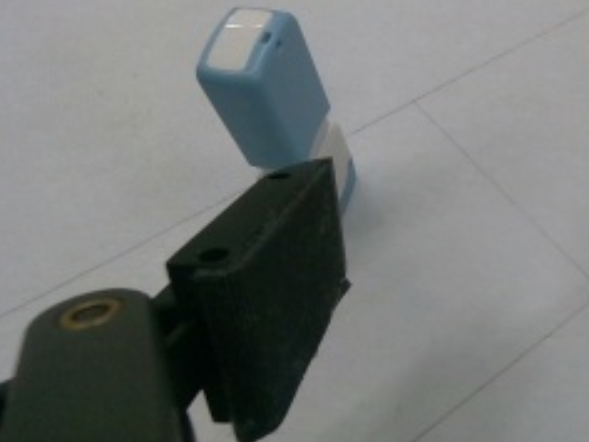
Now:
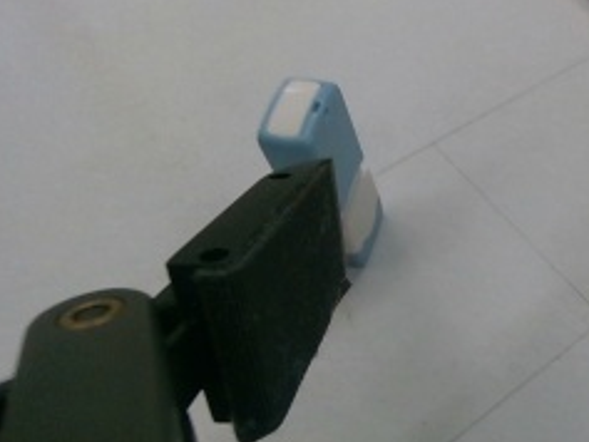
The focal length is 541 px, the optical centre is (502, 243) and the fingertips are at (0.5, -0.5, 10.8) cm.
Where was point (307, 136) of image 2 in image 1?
[255, 70]
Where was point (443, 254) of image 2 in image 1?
[423, 220]
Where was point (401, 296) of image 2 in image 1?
[376, 266]
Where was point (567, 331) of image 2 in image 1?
[561, 305]
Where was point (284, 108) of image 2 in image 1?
[229, 40]
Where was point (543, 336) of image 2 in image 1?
[534, 311]
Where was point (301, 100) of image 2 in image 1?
[250, 32]
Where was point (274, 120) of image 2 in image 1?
[216, 52]
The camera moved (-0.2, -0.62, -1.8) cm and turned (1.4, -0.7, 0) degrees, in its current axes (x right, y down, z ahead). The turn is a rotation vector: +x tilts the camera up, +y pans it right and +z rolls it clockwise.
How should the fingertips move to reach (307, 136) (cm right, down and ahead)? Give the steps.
In image 1: (255, 70)
Lens distortion: small
With the camera's turn undone = (255, 70) rotated by (-1.4, 0.7, 0) degrees = (265, 85)
Shift in y = 85 - 136 = -51 px
Pixels from centre = 85 - 243 = -158 px
Depth = (focal length · move down - pixels from centre · move ahead) / shift = (541 · (-0.62) - (-158) · (-1.8)) / (-51) = (-335.42 - 284.4) / (-51) = -619.82 / (-51) = 12.2 cm
Right of the camera = (x - centre x) · depth / focal length = (307 - 502) · 12.2 / 541 = -4.4 cm
Down from the camera = (y - centre y) · depth / focal length = (136 - 243) · 12.2 / 541 = -2.4 cm
Offset = (right, down, depth) - fingertips = (-4.4, -2.4, 12.2) - (0.5, -0.5, 10.8) = (-4.9, -1.9, 1.4) cm
Between the fingers? no
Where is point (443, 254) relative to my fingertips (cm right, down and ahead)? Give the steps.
In image 1: (423, 220)
Lens distortion: small
With the camera's turn undone = (423, 220) rotated by (-1.4, 0.7, 0) degrees = (430, 233)
Shift in y = 233 - 254 = -21 px
Pixels from centre = 233 - 243 = -10 px
Depth = (focal length · move down - pixels from centre · move ahead) / shift = (541 · (-0.62) - (-10) · (-1.8)) / (-21) = (-335.42 - 18) / (-21) = -353.42 / (-21) = 16.8 cm
Right of the camera = (x - centre x) · depth / focal length = (443 - 502) · 16.8 / 541 = -1.8 cm
Down from the camera = (y - centre y) · depth / focal length = (254 - 243) · 16.8 / 541 = 0.3 cm
Offset = (right, down, depth) - fingertips = (-1.8, 0.3, 16.8) - (0.5, -0.5, 10.8) = (-2.3, 0.8, 6.0) cm
Between the fingers? no
